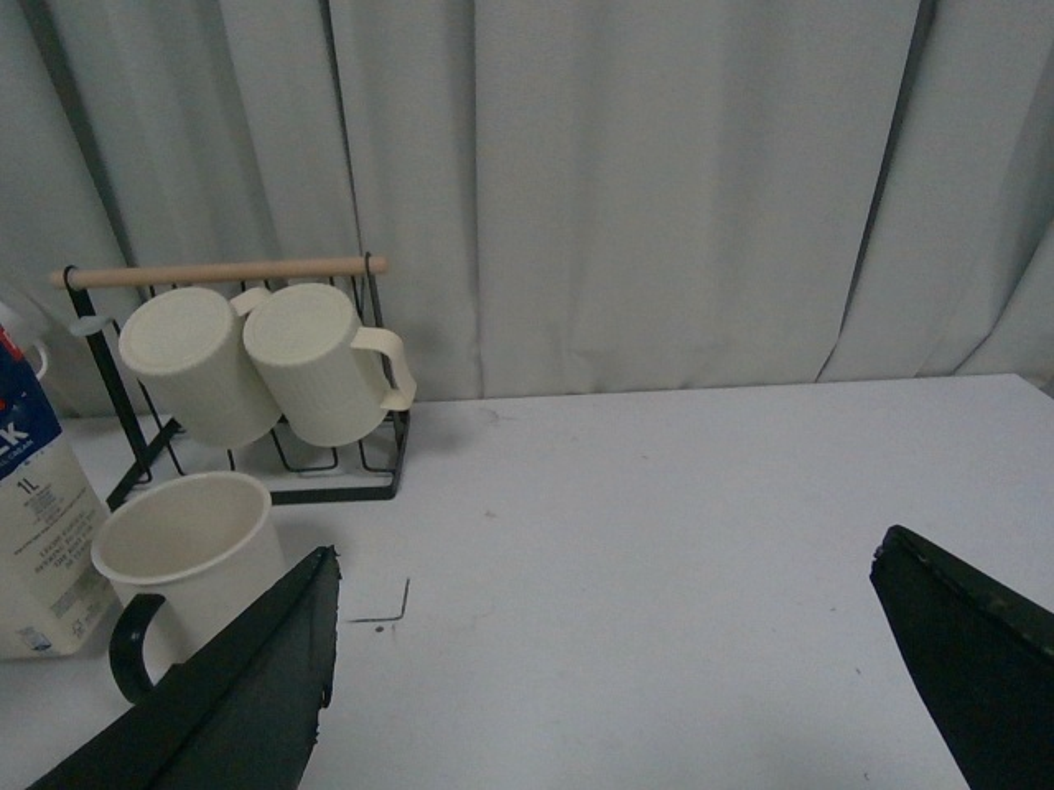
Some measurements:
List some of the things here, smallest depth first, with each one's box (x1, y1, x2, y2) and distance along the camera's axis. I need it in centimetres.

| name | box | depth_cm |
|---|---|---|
| milk carton | [0, 328, 115, 658] | 35.1 |
| white mug | [91, 472, 287, 672] | 42.2 |
| white mug | [119, 286, 282, 448] | 42.2 |
| white mug | [244, 283, 417, 448] | 43.9 |
| black metal dish rack | [53, 253, 410, 510] | 56.4 |

